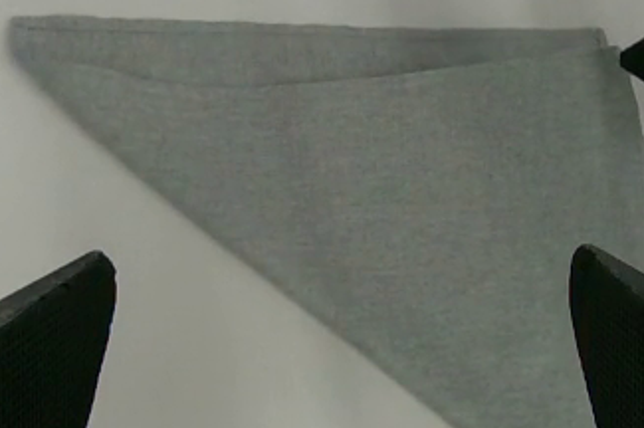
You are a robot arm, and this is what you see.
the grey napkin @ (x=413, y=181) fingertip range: 42.4cm.
